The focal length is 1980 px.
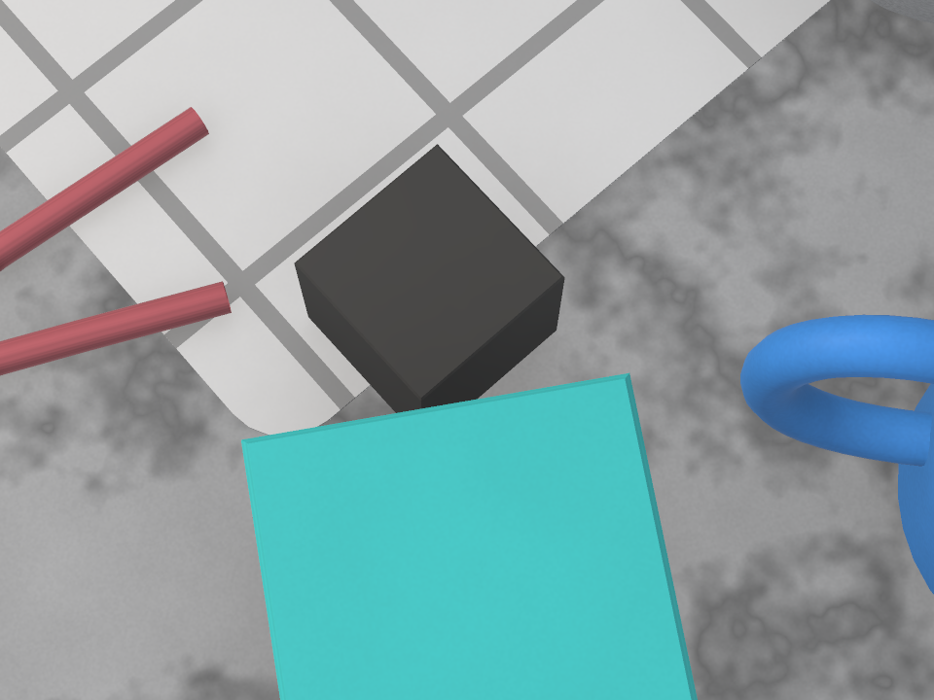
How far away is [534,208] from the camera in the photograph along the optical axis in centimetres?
39.3

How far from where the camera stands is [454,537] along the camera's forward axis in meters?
0.31

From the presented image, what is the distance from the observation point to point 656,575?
1.016 ft

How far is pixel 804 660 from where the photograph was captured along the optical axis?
14.53 inches

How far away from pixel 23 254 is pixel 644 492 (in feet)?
0.47

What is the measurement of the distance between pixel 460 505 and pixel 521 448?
0.01 meters

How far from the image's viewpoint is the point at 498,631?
0.31 metres

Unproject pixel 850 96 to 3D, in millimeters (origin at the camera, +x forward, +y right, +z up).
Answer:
(400, 77, 51)

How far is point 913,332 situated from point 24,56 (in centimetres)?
19.4

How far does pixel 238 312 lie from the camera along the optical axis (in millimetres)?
387

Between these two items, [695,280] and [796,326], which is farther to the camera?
[695,280]

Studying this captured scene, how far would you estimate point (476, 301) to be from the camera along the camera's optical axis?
0.35 m

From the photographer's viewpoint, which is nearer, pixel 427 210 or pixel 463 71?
pixel 427 210

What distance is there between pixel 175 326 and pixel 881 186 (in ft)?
0.47

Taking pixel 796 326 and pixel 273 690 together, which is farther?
pixel 273 690

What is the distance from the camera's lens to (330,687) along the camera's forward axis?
0.30 meters

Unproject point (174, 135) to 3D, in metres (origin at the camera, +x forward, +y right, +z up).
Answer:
(0.390, -0.058, 0.042)

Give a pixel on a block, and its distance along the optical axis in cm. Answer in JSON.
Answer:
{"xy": [430, 289], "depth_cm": 35.2}
